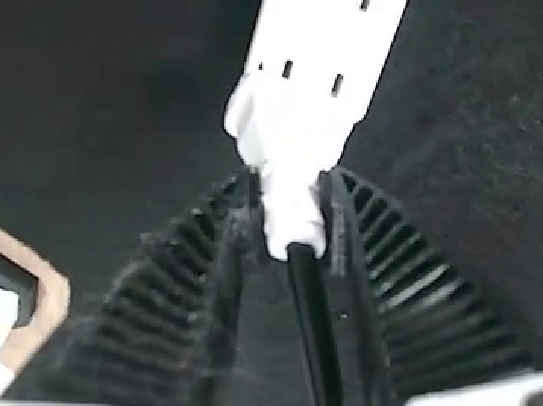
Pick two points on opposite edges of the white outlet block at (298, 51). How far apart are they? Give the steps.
Real span ≈ 2.9 cm
Opposite edges: (253, 36), (378, 78)
Span in the image = √((378 - 253)² + (78 - 36)²) = 132 px
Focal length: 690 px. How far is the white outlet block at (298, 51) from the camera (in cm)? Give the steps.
Depth = focal length · real span / span in the image = 690 · 2.9 / 132 = 15.2 cm
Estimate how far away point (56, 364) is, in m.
0.084
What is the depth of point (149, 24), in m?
0.167
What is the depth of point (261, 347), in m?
0.213
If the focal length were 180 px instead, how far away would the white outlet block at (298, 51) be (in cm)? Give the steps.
Depth = focal length · real span / span in the image = 180 · 2.9 / 132 = 4.0 cm
